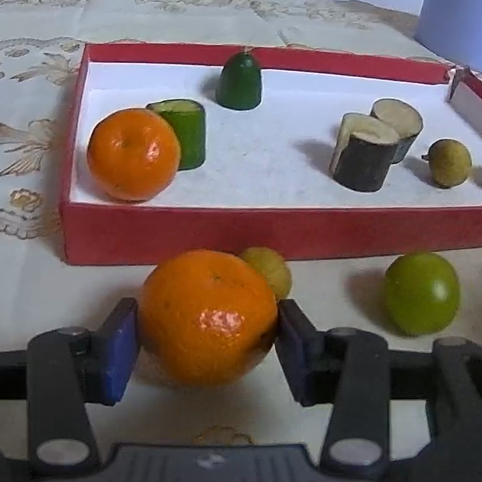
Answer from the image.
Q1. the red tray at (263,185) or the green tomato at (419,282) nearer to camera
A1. Of the red tray at (263,185) and the green tomato at (419,282), the shallower in depth is the green tomato.

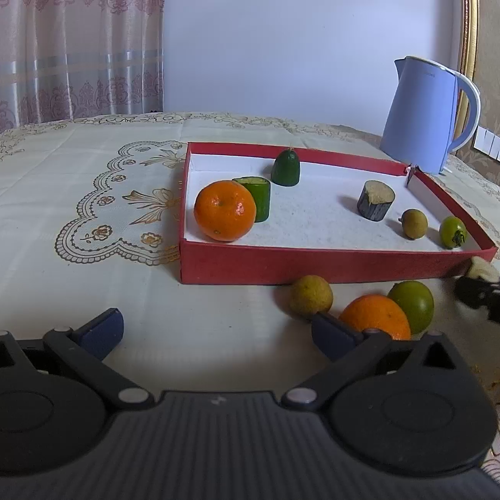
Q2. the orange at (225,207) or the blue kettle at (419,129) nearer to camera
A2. Of the orange at (225,207) and the blue kettle at (419,129), the shallower in depth is the orange.

